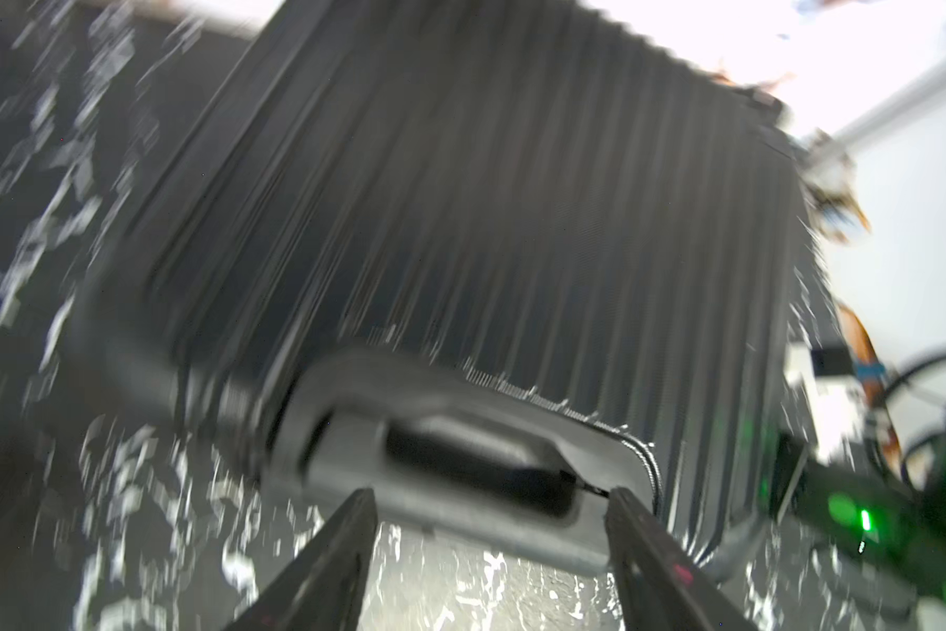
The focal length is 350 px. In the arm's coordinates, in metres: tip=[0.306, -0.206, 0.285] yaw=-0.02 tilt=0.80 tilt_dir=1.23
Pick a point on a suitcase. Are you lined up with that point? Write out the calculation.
Suitcase: at (446, 266)
Going straight down, the gripper lands at: (407, 443)
Gap right in the picture ≈ -0.004 m
Gap up in the picture ≈ 0.094 m
Picture right, in the arm's axes = (cos(yaw), sin(yaw)) = (cos(-0.02), sin(-0.02)) = (1.000, -0.020)
Picture up, in the arm's axes = (-sin(yaw), cos(yaw)) = (0.020, 1.000)
Move = gap right · picture right + gap up · picture up = -0.004 · (1.000, -0.020) + 0.094 · (0.020, 1.000) = (-0.002, 0.094) m
Goal = tip + move = (0.306, -0.206) + (-0.002, 0.094) = (0.304, -0.112) m
Distance to move = √((-0.002)² + 0.094²) = 0.094 m
Lined up (within 0.02 m)? 0.094 ≥ 0.02, so no
